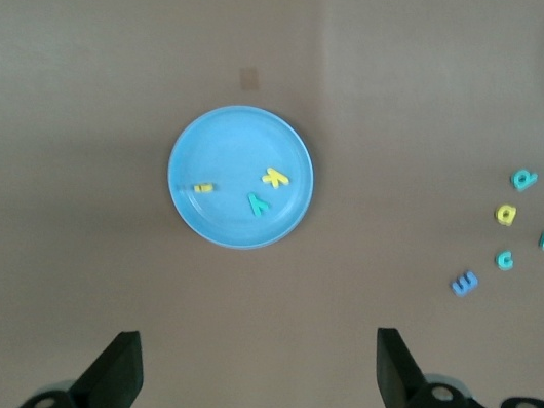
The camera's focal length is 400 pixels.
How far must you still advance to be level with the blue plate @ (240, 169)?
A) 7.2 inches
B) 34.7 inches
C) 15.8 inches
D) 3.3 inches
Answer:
C) 15.8 inches
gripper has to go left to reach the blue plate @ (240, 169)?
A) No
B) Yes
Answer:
B) Yes
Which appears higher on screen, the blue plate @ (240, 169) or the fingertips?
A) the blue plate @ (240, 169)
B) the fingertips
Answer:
A) the blue plate @ (240, 169)
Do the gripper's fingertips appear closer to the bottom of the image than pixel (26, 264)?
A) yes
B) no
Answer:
A) yes
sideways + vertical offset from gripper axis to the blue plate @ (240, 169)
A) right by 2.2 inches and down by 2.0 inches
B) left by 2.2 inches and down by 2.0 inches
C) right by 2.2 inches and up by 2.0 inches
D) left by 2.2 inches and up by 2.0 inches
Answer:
D) left by 2.2 inches and up by 2.0 inches
